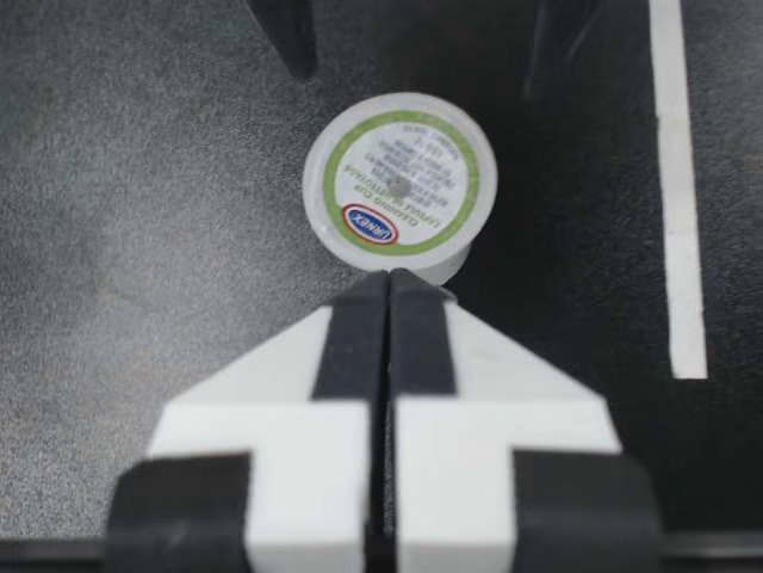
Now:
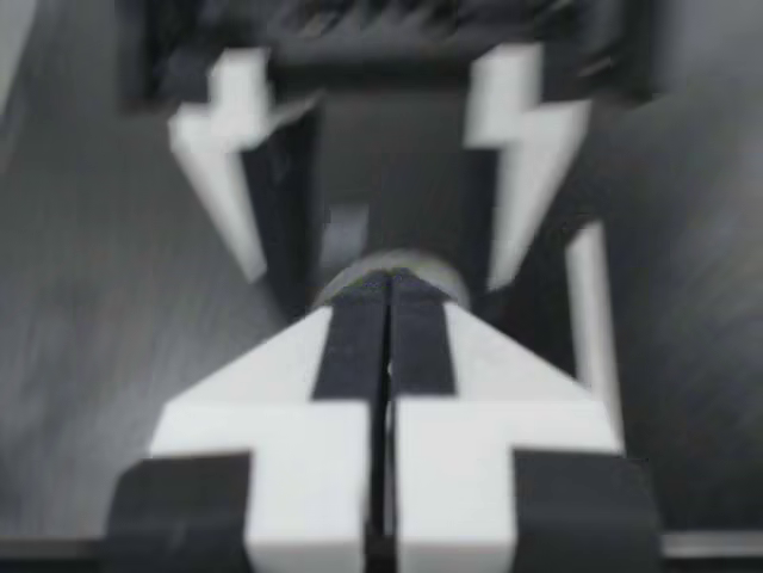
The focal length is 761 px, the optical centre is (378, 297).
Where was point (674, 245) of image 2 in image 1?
out of view
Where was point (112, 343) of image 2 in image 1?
[54, 70]
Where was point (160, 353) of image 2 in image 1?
[115, 84]
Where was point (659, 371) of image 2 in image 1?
[758, 123]
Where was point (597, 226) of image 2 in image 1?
out of view
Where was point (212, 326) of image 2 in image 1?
[182, 52]
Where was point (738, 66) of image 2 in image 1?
out of view
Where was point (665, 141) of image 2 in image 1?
out of view
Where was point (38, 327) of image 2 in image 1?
out of view
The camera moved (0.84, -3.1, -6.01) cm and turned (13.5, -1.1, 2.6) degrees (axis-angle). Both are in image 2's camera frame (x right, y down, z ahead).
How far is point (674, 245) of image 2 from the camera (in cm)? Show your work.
Same point in image 1: out of view, so can't triangulate
Depth by eye ≈ 30.9 cm
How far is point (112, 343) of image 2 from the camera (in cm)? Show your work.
Same point in image 1: (54, 70)
Lens distortion: small
Without the rotation = (54, 70) rotated by (-13.5, 1.1, -2.6) degrees = (78, 270)
Disparity in y = 270 - 343 = -73 px
Pixels from centre = 270 - 297 = -27 px
Depth = (focal length · move down - pixels from centre · move ahead) / disparity = (761 · (-3.1) - (-27) · (-6.01)) / (-73) = (-2359.1 - 162.27) / (-73) = -2521.37 / (-73) = 34.5 cm
